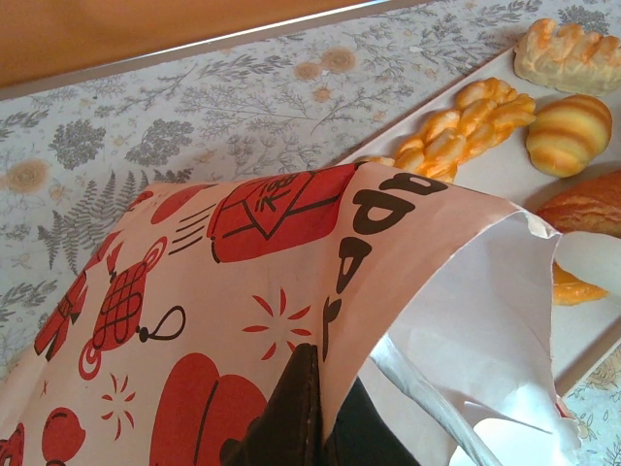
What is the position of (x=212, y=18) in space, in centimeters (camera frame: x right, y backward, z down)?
(-12.0, -46.0, -26.1)

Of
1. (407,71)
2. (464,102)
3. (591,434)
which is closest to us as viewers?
(591,434)

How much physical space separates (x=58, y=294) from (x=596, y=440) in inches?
17.99

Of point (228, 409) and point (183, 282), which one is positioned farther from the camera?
point (183, 282)

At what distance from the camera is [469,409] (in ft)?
0.564

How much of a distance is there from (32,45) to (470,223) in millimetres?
528

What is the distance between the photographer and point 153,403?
157 mm

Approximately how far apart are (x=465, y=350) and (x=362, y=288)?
98 millimetres

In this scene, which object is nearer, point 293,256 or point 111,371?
point 293,256

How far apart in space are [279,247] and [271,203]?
0.024 meters

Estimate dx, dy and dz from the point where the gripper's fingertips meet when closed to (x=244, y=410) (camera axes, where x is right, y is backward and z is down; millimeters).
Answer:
(-24, -29, 26)

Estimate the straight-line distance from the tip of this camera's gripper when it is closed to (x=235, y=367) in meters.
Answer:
0.051

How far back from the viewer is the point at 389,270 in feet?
0.295

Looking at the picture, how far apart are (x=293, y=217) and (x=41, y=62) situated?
1.543 feet

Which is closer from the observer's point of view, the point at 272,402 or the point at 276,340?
the point at 272,402

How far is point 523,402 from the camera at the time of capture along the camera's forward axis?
0.549 ft

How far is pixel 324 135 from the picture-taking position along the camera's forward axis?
39.9cm

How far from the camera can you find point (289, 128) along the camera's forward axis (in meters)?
0.403

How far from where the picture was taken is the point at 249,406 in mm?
124

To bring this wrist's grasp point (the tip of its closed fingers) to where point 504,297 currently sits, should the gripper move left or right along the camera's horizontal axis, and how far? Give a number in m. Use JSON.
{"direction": "right", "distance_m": 0.072}

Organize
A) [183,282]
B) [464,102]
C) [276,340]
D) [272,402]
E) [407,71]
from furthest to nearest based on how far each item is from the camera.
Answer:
[407,71]
[464,102]
[183,282]
[276,340]
[272,402]

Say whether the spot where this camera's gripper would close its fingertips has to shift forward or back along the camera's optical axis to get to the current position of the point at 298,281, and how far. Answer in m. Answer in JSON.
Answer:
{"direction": "forward", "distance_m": 0.036}

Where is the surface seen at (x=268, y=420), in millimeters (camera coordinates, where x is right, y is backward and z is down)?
(-7, -60, 30)

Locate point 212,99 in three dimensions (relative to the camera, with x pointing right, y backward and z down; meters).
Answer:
(-0.110, -0.419, -0.147)

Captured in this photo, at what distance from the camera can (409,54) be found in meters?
0.441

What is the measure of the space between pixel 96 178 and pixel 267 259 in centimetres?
31.5

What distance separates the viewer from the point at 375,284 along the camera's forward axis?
90 mm
